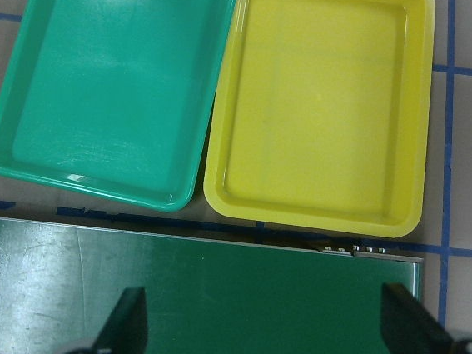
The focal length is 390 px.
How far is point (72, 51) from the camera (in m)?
0.49
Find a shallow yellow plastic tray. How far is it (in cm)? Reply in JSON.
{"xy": [318, 146], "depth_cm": 48.9}
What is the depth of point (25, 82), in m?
0.48
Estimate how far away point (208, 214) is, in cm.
47.6
